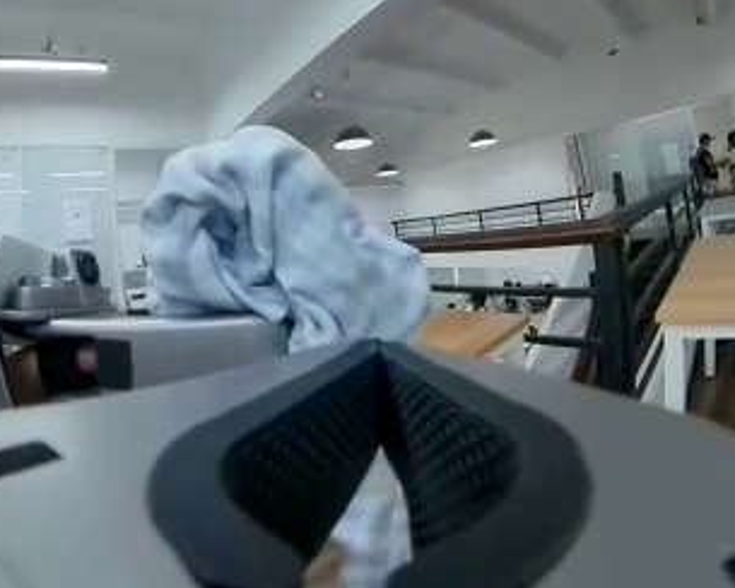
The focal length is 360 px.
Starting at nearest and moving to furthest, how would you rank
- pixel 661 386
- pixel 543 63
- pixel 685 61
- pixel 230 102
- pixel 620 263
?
pixel 620 263 < pixel 661 386 < pixel 230 102 < pixel 685 61 < pixel 543 63

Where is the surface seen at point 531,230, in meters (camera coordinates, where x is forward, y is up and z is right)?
(1.166, 0.195, 0.558)

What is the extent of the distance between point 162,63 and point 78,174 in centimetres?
174.5

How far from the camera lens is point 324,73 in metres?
2.070

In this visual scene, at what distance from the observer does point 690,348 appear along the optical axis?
1.654 metres

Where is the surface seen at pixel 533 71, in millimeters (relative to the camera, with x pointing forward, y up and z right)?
(5325, 3880, 3066)

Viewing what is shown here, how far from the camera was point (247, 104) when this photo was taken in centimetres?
275.7

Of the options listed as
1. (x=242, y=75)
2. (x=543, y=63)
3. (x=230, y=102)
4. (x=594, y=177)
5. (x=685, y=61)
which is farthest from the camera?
(x=594, y=177)

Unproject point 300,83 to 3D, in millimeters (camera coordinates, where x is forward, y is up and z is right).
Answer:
(2183, 1404, -492)

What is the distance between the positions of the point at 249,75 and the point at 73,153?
8.177 feet

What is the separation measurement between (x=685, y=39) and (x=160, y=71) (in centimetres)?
778.2

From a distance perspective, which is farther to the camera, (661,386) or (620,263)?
(661,386)

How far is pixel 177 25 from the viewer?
297.1cm

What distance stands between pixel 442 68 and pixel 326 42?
154.60 inches

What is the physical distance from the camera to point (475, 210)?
22.009ft

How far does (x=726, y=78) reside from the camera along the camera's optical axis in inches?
130.38

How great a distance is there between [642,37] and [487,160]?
3551 mm

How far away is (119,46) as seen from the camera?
10.340 feet

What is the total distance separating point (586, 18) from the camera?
359.0 cm

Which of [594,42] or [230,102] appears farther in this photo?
[594,42]

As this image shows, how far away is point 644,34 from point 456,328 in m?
6.488

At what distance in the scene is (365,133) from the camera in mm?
4133
